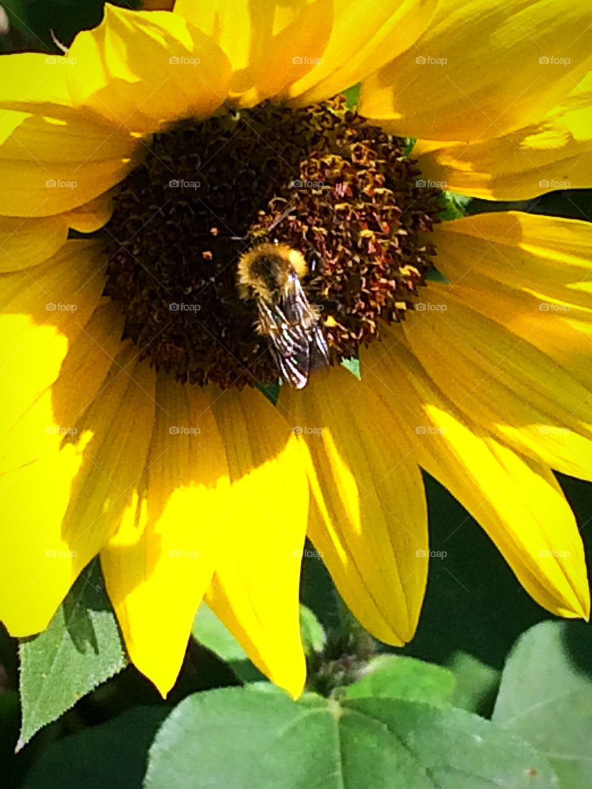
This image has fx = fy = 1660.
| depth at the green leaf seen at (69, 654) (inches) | 6.9 |
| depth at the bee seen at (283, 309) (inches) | 7.4 |
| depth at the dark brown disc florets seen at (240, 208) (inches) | 7.2 |
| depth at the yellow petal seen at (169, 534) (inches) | 7.3 |
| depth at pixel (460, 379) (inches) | 7.7 |
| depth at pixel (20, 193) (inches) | 6.5 |
